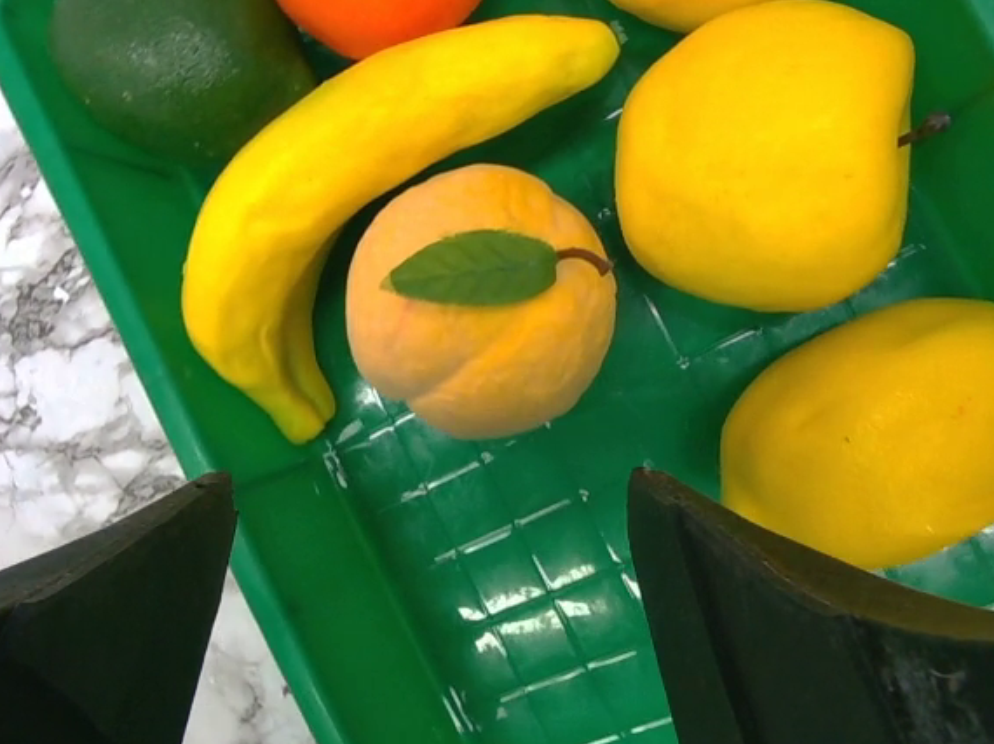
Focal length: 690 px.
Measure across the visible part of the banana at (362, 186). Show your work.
Real span ~ 13.0 cm
Endpoints: (216, 371), (496, 19)
Apparent span = sqrt((496 - 216)**2 + (371 - 19)**2) = 450 px
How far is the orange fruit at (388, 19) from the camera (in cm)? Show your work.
Real span ~ 5.2 cm
Endpoints: (292, 19), (466, 19)
Apparent span = 466 - 292 = 174 px
Depth = focal length * real span / apparent span = 690 * 5.2 / 174 = 20.6 cm
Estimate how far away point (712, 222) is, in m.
0.159
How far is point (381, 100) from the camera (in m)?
0.177
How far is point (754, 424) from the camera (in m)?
0.180
